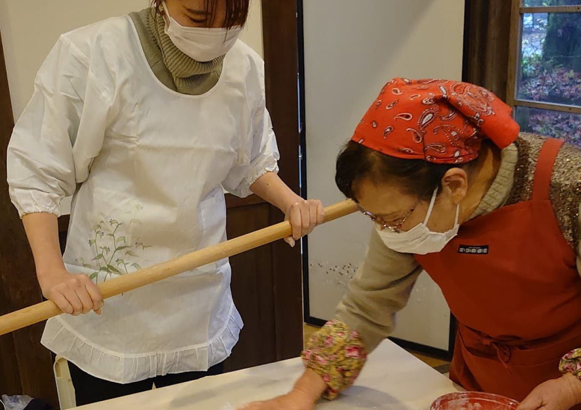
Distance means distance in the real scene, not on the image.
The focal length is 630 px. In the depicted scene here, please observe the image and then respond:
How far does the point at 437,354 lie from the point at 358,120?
1.11 m

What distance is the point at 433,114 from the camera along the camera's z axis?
2.88ft

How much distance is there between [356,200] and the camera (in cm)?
98

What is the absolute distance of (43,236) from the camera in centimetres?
111

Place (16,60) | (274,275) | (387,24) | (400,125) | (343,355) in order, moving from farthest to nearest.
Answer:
1. (387,24)
2. (274,275)
3. (16,60)
4. (343,355)
5. (400,125)

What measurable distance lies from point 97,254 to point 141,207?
0.44 feet

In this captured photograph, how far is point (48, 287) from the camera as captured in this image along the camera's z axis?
1.06 m

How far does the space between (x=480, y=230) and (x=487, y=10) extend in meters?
1.57

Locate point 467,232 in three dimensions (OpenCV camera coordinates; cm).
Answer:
(28, 4, 100)

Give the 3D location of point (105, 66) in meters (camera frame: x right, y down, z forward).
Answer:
(-0.34, -0.25, 1.15)

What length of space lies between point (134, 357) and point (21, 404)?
775 mm

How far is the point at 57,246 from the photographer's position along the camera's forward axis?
1.13m

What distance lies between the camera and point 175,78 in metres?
1.20

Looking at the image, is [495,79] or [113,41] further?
[495,79]

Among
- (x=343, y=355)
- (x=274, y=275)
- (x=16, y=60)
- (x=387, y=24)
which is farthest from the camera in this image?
(x=387, y=24)

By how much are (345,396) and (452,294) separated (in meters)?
0.28

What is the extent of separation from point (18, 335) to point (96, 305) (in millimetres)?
1025

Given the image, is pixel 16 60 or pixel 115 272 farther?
pixel 16 60

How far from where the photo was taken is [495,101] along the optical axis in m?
0.93

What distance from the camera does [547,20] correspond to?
86.2 inches

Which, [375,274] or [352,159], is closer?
[352,159]

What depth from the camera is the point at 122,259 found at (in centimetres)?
124

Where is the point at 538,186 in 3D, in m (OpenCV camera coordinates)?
(0.37, -0.03, 0.95)
